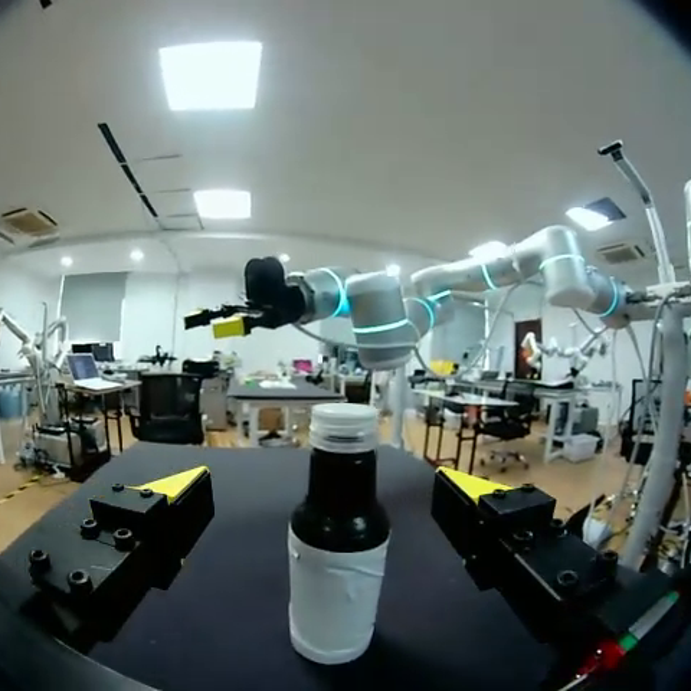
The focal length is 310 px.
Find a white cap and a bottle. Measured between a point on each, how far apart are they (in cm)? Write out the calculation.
White cap: at (343, 428), depth ≈ 14.7 cm
Bottle: at (340, 526), depth ≈ 13.6 cm
Gap across the image ≈ 5.0 cm
Depth gap = 14.7 − 13.6 = 1.1 cm
Total distance = √(gap across the image² + depth gap²) = √(5.0² + 1.1²) = 5.1 cm
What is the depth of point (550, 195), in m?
1.572
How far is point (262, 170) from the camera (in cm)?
176.4
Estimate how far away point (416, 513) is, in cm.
40.1
